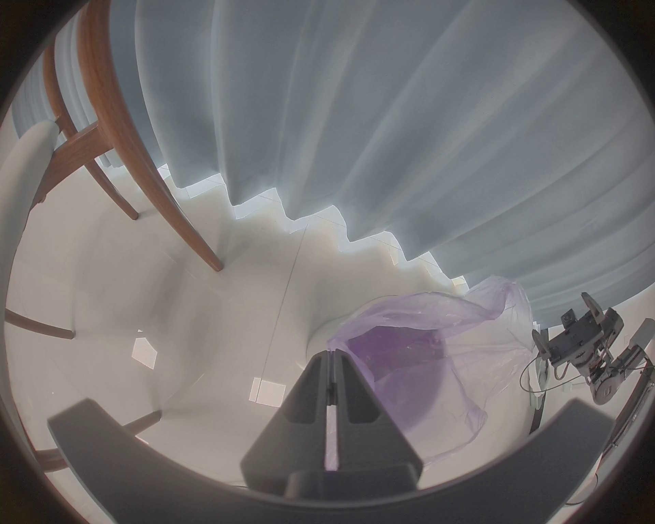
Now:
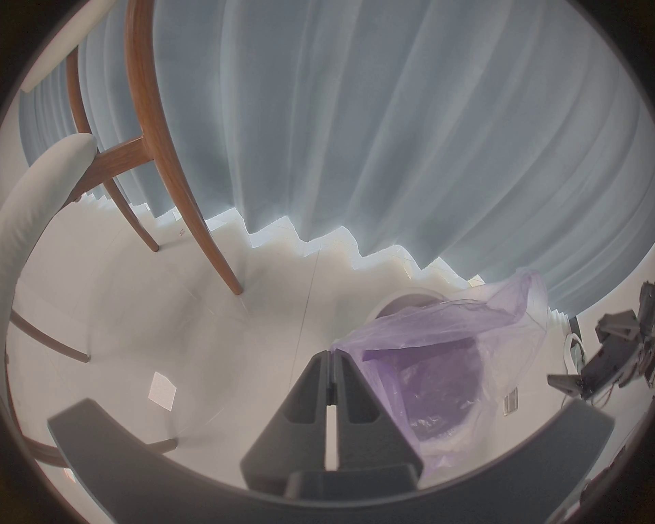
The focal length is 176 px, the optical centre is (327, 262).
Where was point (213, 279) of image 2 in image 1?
[194, 252]
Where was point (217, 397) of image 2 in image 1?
[197, 371]
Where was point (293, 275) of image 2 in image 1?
[276, 253]
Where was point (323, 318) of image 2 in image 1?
[303, 299]
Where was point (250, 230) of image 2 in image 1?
[233, 202]
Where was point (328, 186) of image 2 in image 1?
[322, 166]
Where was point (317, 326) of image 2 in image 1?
[295, 307]
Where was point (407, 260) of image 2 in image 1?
[394, 248]
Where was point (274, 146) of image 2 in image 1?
[266, 113]
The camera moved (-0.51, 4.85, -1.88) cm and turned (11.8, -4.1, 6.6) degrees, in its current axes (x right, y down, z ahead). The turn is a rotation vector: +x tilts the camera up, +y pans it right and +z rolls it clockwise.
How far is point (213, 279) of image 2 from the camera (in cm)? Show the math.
Match in image 1: (194, 252)
Lens distortion: too large to triangulate
Estimated depth ≈ 43.7 cm
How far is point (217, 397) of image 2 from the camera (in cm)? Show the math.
Match in image 1: (197, 371)
Lens distortion: too large to triangulate
Estimated depth ≈ 29.0 cm
